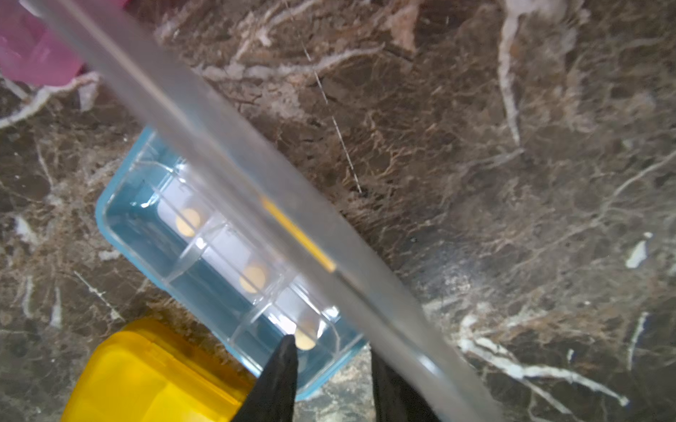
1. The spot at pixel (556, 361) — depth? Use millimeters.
About 114 mm.
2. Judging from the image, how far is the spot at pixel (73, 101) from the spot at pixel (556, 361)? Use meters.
Looks like 0.246 m.
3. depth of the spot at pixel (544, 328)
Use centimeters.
The camera is 11.1 cm from the spot at pixel (544, 328).
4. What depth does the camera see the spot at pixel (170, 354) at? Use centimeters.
Close to 11.3 cm.
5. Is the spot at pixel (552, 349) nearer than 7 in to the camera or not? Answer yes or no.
yes
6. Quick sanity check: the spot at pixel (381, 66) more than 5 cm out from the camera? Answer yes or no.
yes
